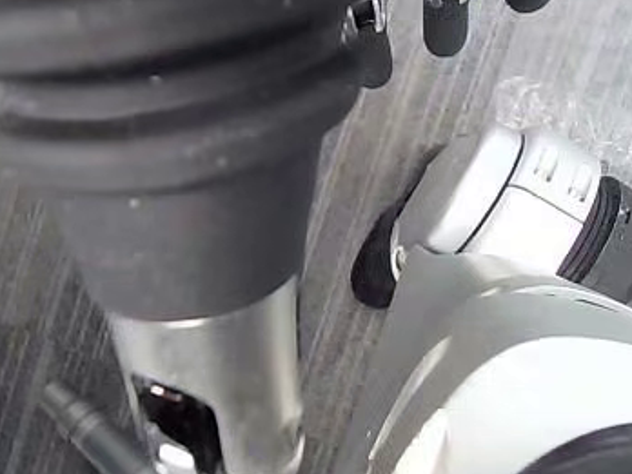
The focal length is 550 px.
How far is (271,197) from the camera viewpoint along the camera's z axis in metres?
0.062

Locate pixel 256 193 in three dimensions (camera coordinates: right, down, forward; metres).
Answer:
(-0.006, -0.005, 0.060)

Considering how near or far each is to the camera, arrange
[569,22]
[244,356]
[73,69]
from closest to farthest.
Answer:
[73,69] → [244,356] → [569,22]

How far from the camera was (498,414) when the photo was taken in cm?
10.4

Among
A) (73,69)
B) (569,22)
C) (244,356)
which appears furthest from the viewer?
(569,22)

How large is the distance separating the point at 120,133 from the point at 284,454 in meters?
0.055

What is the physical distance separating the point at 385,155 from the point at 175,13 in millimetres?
561

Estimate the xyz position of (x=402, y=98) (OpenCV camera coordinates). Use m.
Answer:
(0.094, -0.149, 0.586)

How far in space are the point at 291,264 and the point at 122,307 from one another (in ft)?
0.069

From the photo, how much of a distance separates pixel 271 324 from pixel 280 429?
1.9cm

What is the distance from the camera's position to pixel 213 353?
0.226 feet

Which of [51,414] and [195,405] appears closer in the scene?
[195,405]

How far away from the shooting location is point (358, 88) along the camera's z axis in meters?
0.066

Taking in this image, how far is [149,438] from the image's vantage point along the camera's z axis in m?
0.079

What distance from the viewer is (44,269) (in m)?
0.656

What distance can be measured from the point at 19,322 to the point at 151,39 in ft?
2.363

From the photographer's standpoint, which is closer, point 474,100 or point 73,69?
point 73,69

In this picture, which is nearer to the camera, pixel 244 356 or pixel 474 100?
pixel 244 356

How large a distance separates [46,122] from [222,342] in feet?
0.107

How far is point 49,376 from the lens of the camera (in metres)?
0.673

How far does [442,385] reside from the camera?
114 millimetres

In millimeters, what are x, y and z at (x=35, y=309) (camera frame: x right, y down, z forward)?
(-339, 88, 664)

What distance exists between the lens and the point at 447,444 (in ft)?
0.337
